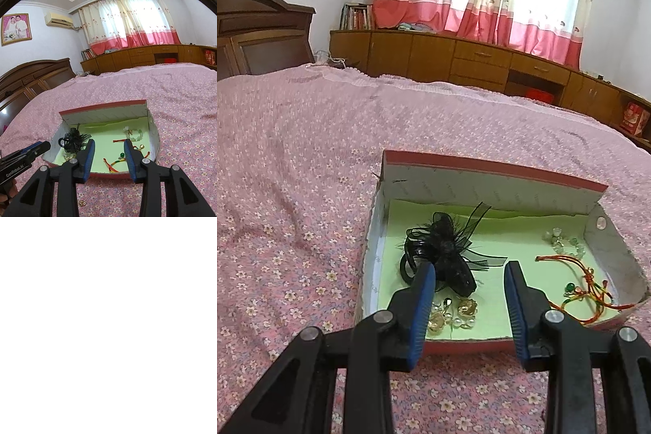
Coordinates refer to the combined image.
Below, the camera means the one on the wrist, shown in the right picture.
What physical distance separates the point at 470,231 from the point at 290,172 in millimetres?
284

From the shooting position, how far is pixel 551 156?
0.47m

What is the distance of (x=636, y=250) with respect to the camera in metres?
0.28

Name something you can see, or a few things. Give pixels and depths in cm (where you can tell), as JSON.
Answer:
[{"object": "pale bead bracelet", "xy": [564, 242]}, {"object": "pink floral bedspread", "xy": [268, 193], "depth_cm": 28.9}, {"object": "open cardboard box", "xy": [608, 250], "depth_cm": 25.9}, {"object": "black mesh hair bow", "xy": [448, 250]}, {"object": "green bead", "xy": [570, 287], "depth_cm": 23.3}]

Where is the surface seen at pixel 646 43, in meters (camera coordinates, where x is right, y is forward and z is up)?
(2.596, 1.659, 2.216)

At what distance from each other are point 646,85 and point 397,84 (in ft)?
9.86

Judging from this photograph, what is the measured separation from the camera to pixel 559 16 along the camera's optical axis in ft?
6.52

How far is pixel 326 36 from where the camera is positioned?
5.996 feet

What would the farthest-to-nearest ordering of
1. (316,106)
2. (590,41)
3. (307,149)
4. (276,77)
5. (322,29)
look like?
(590,41)
(322,29)
(276,77)
(316,106)
(307,149)

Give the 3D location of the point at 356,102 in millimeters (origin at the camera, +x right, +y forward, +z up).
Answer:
(-206, 573, 290)

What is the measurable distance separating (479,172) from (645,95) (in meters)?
3.31

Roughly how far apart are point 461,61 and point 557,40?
137.7cm

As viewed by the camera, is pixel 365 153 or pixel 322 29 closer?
pixel 365 153

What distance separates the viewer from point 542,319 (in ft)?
0.23

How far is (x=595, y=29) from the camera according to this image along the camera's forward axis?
2038 mm

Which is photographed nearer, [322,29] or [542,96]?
[322,29]

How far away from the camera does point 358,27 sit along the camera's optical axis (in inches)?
81.43

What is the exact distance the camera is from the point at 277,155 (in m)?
0.37
